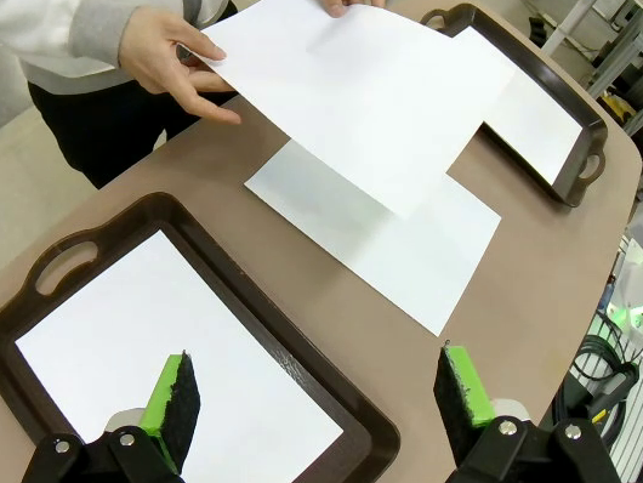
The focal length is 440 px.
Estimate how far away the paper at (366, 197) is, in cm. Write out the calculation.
True span ≈ 28.9 cm
Edges: (294, 142), (470, 277)
Span in pixels = √((470 − 294)² + (277 − 142)²) = 222 px
Depth = focal length × true span ÷ span in pixels = 440 × 28.9 ÷ 222 = 57.3 cm
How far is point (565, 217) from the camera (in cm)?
62.0
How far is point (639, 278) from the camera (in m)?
0.715
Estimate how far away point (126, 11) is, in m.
0.366
